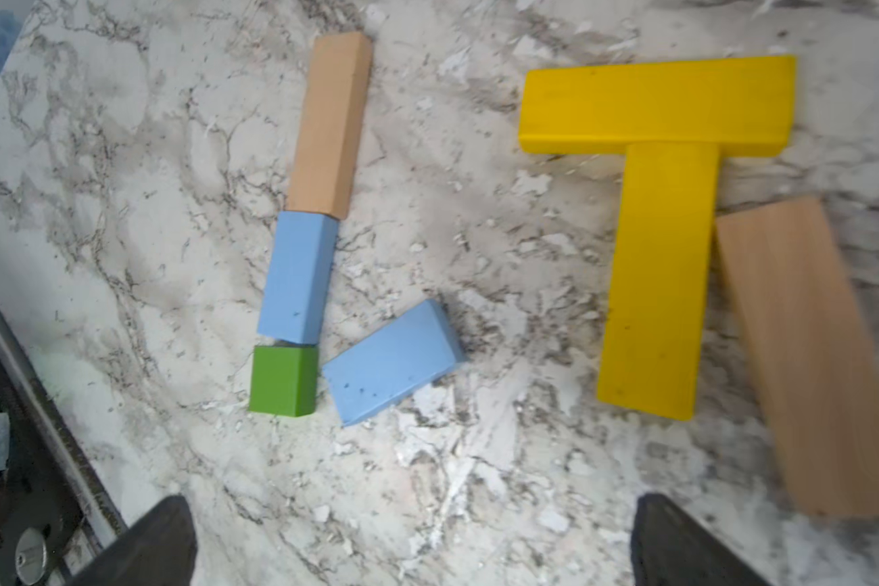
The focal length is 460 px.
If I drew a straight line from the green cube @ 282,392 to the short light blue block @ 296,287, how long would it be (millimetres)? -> 47 millimetres
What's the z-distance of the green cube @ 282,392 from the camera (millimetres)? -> 219 millimetres
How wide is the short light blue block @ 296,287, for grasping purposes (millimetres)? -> 32 millimetres
